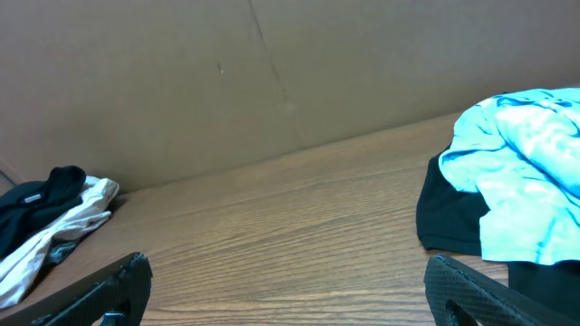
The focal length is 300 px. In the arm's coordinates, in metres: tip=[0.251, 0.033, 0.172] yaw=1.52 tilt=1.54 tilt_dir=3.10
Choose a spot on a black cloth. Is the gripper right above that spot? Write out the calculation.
Black cloth: pixel (453, 217)
Where the gripper would land: below the picture
Error right in the picture ≈ 0.131 m
Error up in the picture ≈ 0.190 m
Picture right, in the arm's axes = (cos(yaw), sin(yaw)) = (cos(1.52), sin(1.52)) = (0.051, 0.999)
Picture up, in the arm's axes = (-sin(yaw), cos(yaw)) = (-0.999, 0.051)
Move = error right × picture right + error up × picture up = 0.131 × (0.051, 0.999) + 0.190 × (-0.999, 0.051) = (-0.183, 0.141) m
Target = tip + move = (0.251, 0.033) + (-0.183, 0.141) = (0.068, 0.174) m
Length of the move = √((-0.183)² + 0.141²) = 0.231 m
Lined up (within 0.02 m)? 0.231 ≥ 0.02, so no
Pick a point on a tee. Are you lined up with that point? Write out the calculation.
Tee: pixel (535, 154)
Where the gripper would land: below the picture
Error right in the picture ≈ 0.244 m
Error up in the picture ≈ 0.235 m
Picture right, in the arm's axes = (cos(yaw), sin(yaw)) = (cos(1.52), sin(1.52)) = (0.051, 0.999)
Picture up, in the arm's axes = (-sin(yaw), cos(yaw)) = (-0.999, 0.051)
Move = error right × picture right + error up × picture up = 0.244 × (0.051, 0.999) + 0.235 × (-0.999, 0.051) = (-0.222, 0.256) m
Target = tip + move = (0.251, 0.033) + (-0.222, 0.256) = (0.029, 0.289) m
Length of the move = √((-0.222)² + 0.256²) = 0.339 m
Lined up (within 0.02 m)? 0.339 ≥ 0.02, so no
